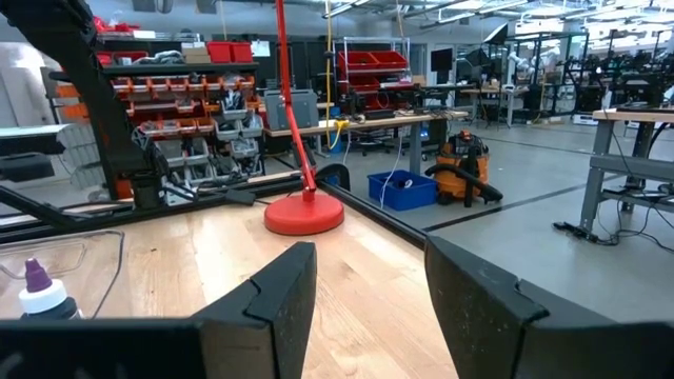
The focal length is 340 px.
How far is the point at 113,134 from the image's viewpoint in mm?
573

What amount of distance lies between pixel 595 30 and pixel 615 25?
0.839 ft

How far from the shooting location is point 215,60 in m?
2.056

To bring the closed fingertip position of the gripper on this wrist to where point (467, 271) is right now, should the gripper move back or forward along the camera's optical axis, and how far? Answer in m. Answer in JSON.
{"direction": "back", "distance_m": 0.032}

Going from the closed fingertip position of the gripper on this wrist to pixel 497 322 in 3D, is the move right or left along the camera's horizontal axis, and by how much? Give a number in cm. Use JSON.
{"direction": "right", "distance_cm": 2.0}

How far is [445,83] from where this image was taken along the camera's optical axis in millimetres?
4189

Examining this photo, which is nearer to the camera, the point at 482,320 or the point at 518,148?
the point at 482,320

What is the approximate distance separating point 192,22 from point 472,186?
395.7 cm

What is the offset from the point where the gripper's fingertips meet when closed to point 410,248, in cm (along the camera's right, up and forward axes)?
(9.2, -6.4, 38.0)

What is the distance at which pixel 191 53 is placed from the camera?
203.3 centimetres

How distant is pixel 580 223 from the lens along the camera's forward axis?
7.250 ft

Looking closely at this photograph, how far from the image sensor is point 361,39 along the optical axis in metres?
4.813

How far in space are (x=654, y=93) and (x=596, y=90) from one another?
9.609 ft

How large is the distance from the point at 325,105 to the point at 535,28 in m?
4.387

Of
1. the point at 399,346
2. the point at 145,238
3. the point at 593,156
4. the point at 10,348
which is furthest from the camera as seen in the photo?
the point at 593,156

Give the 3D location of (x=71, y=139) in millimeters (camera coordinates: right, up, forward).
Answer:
(-1817, 355, 2263)

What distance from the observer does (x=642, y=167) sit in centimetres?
195.4

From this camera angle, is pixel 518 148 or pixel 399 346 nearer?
pixel 399 346

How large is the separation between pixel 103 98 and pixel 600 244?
98.10 inches

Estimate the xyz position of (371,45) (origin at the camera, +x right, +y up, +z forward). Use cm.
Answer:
(46.3, 213.6, 492.5)

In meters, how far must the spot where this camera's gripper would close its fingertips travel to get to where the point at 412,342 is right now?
0.249

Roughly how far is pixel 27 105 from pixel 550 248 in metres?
5.196

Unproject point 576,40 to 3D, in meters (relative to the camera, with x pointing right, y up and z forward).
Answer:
(3.444, 2.201, 4.856)

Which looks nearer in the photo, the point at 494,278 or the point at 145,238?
the point at 494,278

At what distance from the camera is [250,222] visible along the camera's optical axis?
61.6 cm

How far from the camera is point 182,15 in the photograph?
166.48 inches

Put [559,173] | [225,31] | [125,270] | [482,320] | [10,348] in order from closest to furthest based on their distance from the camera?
[10,348] → [482,320] → [125,270] → [559,173] → [225,31]
